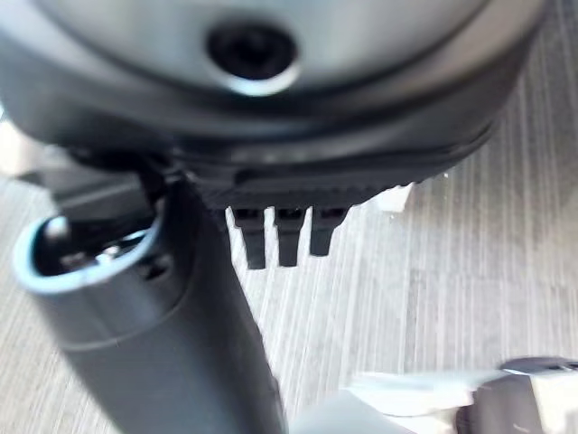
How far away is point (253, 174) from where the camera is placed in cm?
6.3

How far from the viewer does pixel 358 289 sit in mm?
675

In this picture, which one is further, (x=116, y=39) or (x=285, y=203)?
(x=285, y=203)

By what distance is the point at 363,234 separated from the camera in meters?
0.706

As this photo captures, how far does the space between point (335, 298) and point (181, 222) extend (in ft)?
2.199

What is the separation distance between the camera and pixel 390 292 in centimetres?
64.9

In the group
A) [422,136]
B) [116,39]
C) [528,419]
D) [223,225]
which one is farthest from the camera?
[528,419]

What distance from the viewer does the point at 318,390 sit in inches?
25.48

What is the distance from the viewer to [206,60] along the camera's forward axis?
0.147ft

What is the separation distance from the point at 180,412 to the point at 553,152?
86.9cm

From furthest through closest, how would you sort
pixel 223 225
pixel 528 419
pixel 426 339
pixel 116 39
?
1. pixel 426 339
2. pixel 528 419
3. pixel 223 225
4. pixel 116 39

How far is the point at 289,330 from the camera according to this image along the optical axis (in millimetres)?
707

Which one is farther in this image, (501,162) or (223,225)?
(501,162)

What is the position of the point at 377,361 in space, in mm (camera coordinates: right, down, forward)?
(204, 307, 621)

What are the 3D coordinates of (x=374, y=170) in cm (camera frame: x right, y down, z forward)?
(2.2, -1.5, 7.0)

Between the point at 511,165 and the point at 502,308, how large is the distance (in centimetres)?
33.4

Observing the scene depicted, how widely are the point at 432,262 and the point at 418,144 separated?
655mm

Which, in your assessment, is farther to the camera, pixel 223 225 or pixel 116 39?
pixel 223 225

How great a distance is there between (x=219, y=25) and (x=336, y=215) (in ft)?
0.302

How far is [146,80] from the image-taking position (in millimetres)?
45

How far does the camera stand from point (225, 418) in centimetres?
7.1

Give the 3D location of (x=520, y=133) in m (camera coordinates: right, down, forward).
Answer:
(0.561, -0.226, 0.649)

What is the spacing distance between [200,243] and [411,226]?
690 mm
